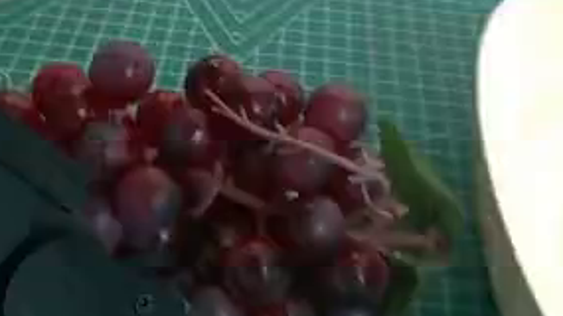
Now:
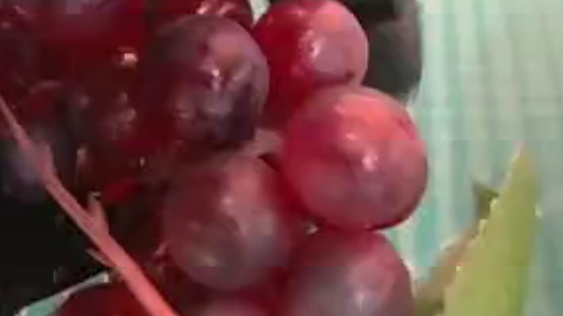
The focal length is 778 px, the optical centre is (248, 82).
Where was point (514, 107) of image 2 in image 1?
[373, 83]
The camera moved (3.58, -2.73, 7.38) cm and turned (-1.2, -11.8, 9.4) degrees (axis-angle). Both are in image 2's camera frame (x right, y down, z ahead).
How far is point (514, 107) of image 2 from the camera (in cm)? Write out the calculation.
In image 1: (373, 83)
Lens distortion: small
Without the rotation = (373, 83) rotated by (1.2, 11.8, -9.4) degrees = (542, 31)
Parallax in y = 31 - 107 = -76 px
Pixels from centre = 31 - 82 = -51 px
Depth = (focal length · move down - pixels from centre · move ahead) / parallax = (778 · (-2.73) - (-51) · 7.38) / (-76) = (-2123.94 - (-376.38)) / (-76) = -1747.56 / (-76) = 23.0 cm
